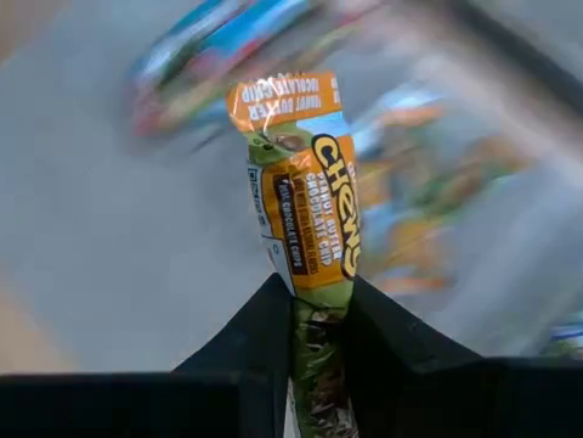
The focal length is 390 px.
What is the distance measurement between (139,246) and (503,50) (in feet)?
1.12

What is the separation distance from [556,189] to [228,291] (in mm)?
263

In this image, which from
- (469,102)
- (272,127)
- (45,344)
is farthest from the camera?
(469,102)

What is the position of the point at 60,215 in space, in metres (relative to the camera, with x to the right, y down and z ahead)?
(-0.191, -0.003, 0.316)

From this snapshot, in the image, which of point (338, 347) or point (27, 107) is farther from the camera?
point (27, 107)

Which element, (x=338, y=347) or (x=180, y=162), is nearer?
(x=338, y=347)

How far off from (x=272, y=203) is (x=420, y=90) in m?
0.29

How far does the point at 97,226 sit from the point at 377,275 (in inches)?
8.85

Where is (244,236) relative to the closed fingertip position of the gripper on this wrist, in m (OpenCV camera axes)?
(-0.043, -0.005, 0.198)

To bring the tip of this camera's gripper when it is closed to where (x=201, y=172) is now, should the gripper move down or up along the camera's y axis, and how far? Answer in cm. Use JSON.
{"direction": "up", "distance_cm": 5.7}

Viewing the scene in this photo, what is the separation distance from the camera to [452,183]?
0.31 meters

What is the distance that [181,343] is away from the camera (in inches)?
11.41

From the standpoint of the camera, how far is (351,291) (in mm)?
88

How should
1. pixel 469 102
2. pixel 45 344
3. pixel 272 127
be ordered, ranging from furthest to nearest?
pixel 469 102 → pixel 45 344 → pixel 272 127

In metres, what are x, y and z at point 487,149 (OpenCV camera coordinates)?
(0.155, -0.055, 0.318)

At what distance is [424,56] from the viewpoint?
1.111 feet

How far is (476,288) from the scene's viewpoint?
0.29 meters

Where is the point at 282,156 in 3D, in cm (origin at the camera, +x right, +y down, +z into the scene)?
(-0.2, -1.2, 7.9)

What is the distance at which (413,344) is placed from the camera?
0.215 ft

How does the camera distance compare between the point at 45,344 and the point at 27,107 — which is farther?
the point at 27,107

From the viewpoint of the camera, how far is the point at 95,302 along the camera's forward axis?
0.30 meters

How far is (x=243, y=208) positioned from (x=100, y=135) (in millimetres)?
143

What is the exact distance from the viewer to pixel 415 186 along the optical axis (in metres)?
0.31

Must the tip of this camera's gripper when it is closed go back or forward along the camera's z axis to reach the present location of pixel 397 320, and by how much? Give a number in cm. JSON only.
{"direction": "back", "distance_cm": 3.4}

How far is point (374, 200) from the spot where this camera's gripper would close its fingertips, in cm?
21.3

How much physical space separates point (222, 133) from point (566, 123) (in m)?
0.28

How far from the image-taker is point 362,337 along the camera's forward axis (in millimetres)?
77
